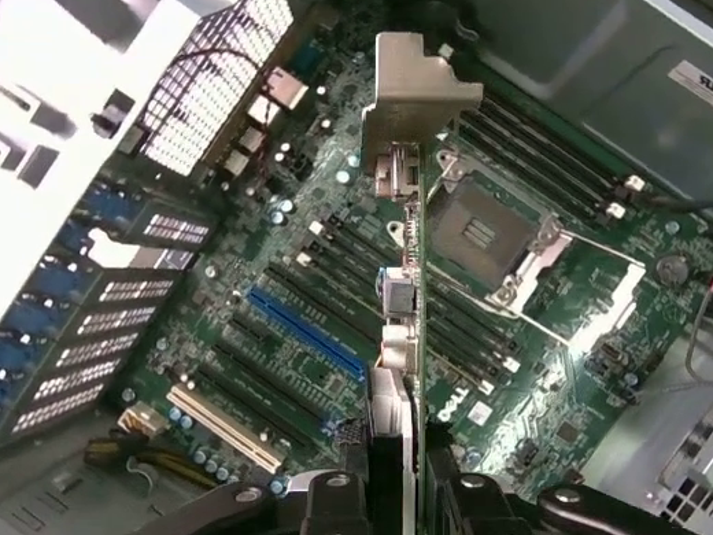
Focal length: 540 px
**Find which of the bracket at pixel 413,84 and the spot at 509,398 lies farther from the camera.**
the spot at 509,398

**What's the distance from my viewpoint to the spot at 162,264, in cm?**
31.2 centimetres

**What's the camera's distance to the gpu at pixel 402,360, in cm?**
15.1 centimetres

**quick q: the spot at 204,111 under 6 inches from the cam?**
no

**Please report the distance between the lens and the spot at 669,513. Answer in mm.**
335 millimetres

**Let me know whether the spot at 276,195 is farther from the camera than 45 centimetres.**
no

